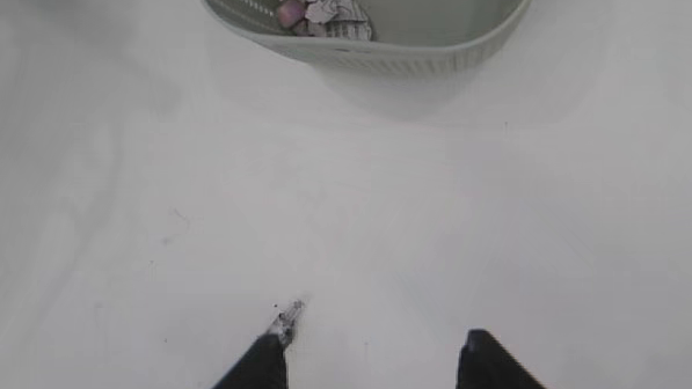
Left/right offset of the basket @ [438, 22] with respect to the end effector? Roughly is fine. 4cm to the right
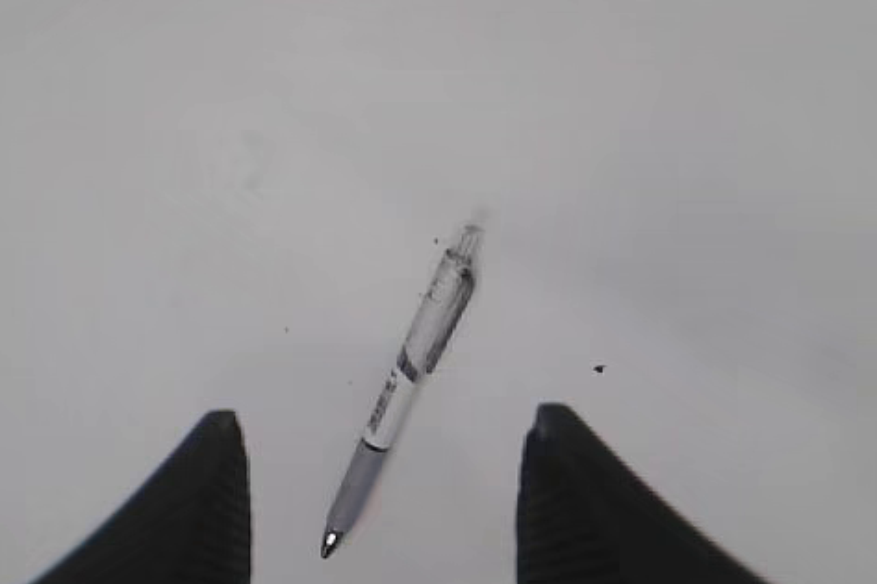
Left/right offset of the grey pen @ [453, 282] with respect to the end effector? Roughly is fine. 3cm to the right
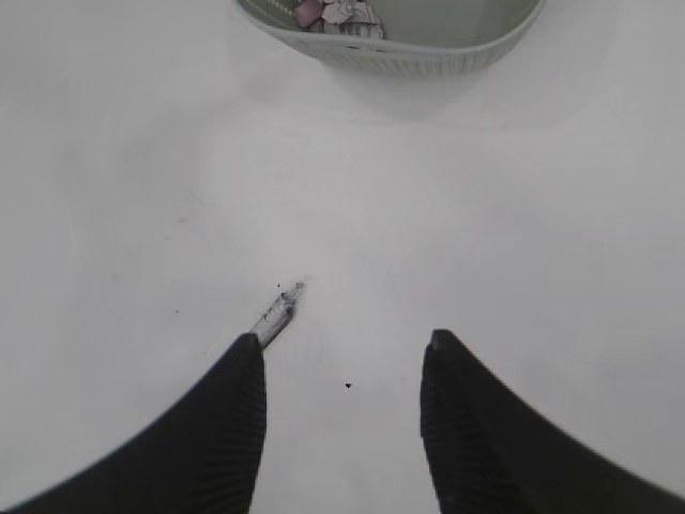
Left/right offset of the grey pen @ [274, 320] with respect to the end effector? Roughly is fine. 4cm to the left
